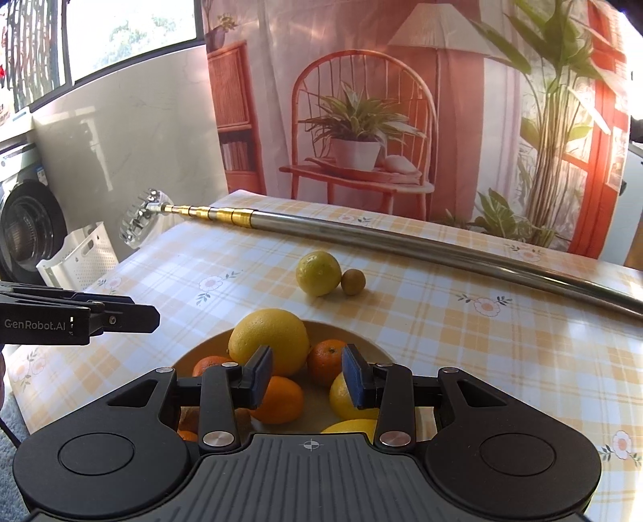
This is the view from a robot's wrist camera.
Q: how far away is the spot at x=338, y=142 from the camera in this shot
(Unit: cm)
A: 76.1 centimetres
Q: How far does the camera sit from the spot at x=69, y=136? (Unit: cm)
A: 93.7 centimetres
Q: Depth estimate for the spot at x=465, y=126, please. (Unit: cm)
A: 56.2 centimetres
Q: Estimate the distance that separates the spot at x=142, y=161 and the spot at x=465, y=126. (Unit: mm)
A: 1255 millimetres
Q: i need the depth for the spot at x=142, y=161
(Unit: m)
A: 1.123 metres
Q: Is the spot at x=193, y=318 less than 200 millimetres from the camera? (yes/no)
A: No
